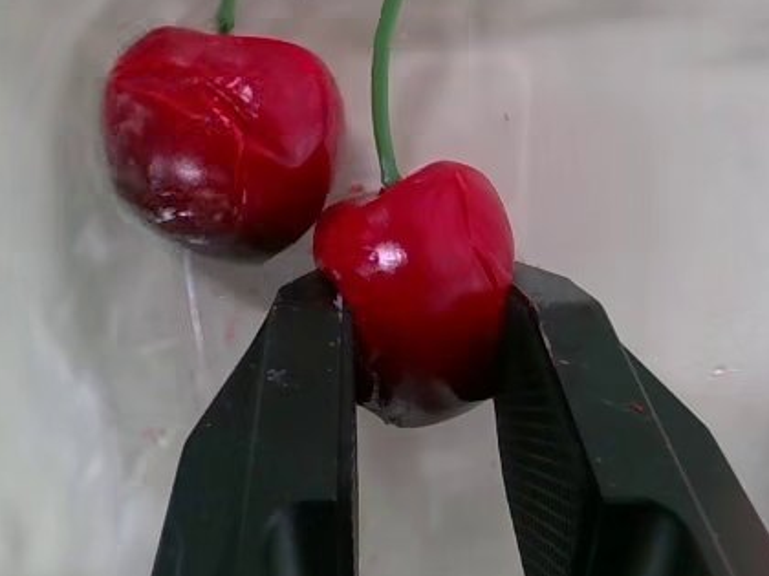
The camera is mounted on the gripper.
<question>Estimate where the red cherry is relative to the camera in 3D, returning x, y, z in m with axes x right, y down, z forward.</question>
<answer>(-0.014, -0.011, 0.081)</answer>
